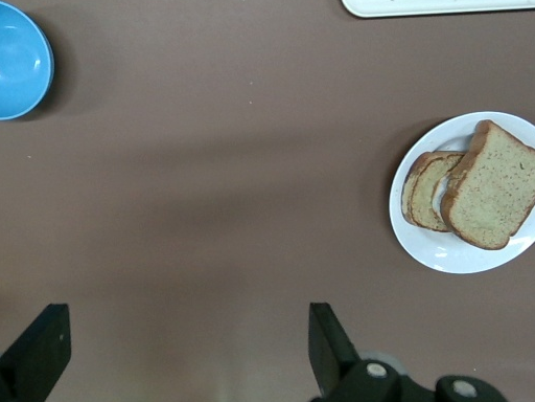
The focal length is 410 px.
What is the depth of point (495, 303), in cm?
59.7
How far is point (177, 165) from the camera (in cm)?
54.4
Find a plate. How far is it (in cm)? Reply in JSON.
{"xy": [444, 252], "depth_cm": 55.7}
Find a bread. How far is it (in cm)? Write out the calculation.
Pixel: (497, 182)
Endpoints: (460, 236), (520, 142)
Span in pixels = sqrt((520 - 460)^2 + (236 - 142)^2) = 112 px
Physical span ≈ 13.8 cm
Depth = focal length * physical span / span in pixels = 410 * 13.8 / 112 = 50.5 cm
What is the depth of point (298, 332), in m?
0.605
